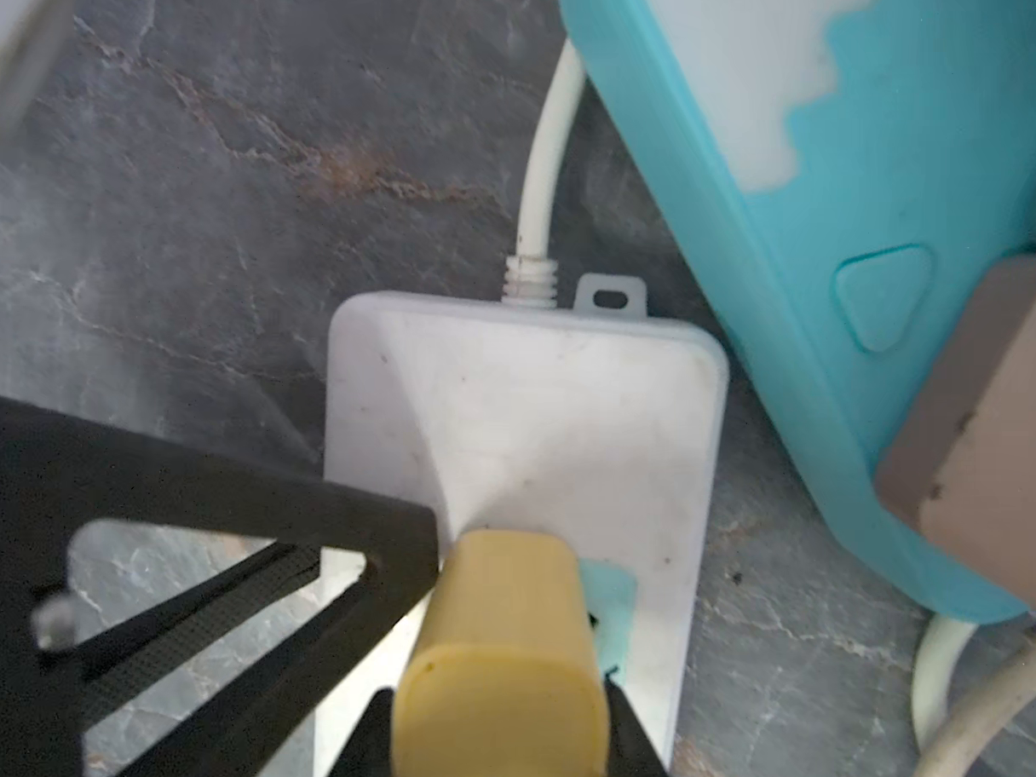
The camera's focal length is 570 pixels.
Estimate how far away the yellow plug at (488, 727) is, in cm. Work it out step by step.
Real size ≈ 2.8 cm
Edges: (392, 725), (608, 731)
Size in the image = √((608 - 392)² + (731 - 725)²) = 216 px
Distance from the camera = focal length × real size / size in the image = 570 × 2.8 / 216 = 7.4 cm
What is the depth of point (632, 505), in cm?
11.2
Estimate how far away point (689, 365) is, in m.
0.11
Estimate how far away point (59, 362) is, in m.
0.16
